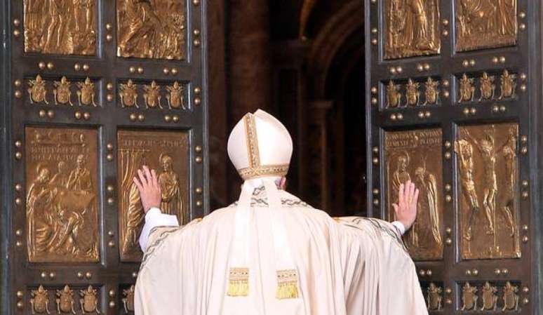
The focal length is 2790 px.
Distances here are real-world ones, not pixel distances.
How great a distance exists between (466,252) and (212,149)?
7.32 m

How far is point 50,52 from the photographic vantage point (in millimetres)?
14031

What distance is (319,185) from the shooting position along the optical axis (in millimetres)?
35906

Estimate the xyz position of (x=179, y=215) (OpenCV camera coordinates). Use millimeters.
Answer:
(-475, 302, 14453)

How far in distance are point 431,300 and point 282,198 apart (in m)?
1.58

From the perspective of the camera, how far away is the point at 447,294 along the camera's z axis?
14.0 meters

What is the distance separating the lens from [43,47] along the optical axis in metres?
14.0

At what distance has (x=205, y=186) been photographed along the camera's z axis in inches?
575

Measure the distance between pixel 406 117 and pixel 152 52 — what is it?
4.49ft

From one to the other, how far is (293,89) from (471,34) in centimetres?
1900

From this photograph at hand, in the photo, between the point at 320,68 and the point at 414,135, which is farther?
the point at 320,68

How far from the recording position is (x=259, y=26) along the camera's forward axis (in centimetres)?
2448

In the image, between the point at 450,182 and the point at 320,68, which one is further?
the point at 320,68

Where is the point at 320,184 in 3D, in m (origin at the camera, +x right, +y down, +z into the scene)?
(0.64, 0.34, 35.97)

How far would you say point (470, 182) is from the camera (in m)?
14.0

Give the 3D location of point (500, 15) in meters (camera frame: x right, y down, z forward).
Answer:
(1.14, -0.71, 13.88)

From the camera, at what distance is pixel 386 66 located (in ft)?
47.7

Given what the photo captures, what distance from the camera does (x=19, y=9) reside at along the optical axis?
13.9m

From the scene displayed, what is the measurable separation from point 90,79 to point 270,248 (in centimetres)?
192

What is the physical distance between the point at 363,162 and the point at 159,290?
93.7ft
